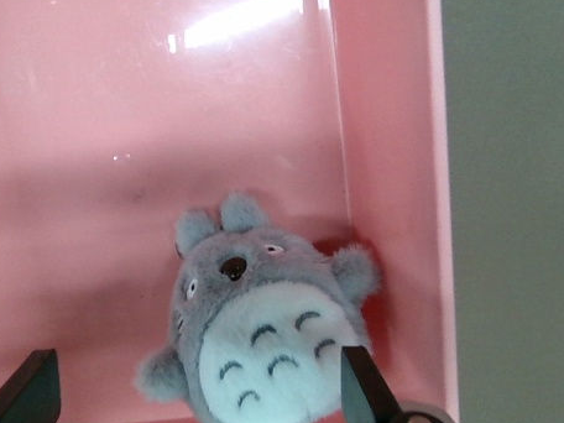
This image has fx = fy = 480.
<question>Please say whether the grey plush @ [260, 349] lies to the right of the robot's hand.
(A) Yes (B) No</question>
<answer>A</answer>
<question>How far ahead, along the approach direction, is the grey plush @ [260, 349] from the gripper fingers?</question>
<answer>0.018 m.</answer>
